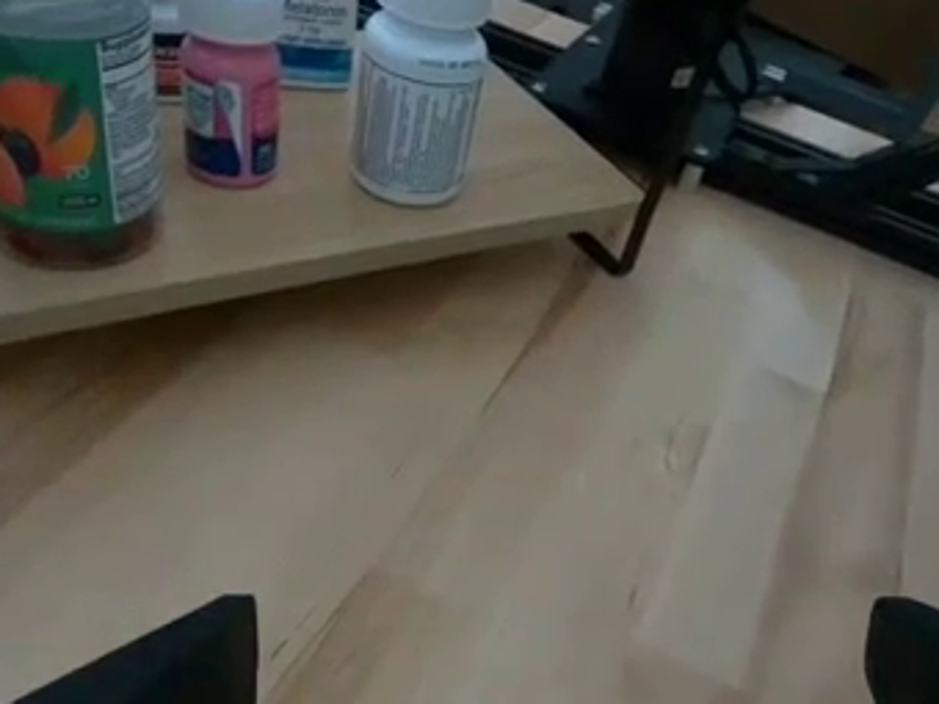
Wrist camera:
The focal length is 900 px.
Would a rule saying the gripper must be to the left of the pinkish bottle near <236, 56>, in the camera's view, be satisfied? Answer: no
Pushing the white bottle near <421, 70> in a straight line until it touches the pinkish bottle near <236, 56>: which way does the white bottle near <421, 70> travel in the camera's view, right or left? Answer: left
